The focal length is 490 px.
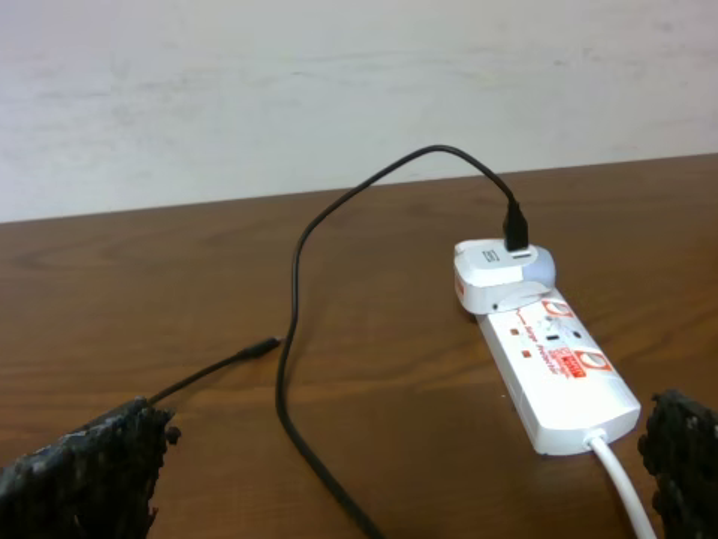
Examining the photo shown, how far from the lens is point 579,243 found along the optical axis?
17.67 inches

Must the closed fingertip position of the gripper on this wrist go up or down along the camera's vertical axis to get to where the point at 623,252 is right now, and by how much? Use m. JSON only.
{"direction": "up", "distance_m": 0.050}

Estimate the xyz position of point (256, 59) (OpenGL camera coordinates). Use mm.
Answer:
(-109, 225, -525)

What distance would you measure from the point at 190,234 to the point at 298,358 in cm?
25.2

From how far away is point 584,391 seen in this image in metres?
0.266

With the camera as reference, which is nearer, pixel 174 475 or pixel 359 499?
pixel 359 499

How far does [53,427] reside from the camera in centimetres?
32.7

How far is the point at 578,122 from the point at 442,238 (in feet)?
0.853

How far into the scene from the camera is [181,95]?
54.1 centimetres

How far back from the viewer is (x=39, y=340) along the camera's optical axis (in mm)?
408

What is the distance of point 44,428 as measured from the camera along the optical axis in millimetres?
328

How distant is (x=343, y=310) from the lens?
398 mm

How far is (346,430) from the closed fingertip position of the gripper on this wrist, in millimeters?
213

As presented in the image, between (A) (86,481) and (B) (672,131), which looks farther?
(B) (672,131)

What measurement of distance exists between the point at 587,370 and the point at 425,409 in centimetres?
10.0

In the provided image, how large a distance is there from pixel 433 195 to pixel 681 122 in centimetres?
33.9

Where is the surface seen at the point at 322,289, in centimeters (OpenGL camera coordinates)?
(-3.1, -1.8, -42.6)

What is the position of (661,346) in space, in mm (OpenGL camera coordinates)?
(214, -54, -326)

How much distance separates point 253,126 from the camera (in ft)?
1.840

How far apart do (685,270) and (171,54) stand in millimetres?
543

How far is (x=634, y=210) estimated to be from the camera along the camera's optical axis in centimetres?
49.6

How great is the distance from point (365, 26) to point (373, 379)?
0.380 metres

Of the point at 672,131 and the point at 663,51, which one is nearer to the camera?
the point at 663,51

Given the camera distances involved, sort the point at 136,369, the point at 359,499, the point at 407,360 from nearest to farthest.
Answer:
the point at 359,499
the point at 407,360
the point at 136,369

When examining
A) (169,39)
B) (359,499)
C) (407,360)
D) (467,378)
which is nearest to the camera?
(359,499)

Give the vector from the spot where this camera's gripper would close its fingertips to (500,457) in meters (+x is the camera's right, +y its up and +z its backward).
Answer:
(0.073, -0.071, -0.173)

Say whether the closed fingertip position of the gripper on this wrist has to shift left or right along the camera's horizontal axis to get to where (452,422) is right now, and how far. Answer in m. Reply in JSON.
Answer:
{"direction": "right", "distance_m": 0.050}
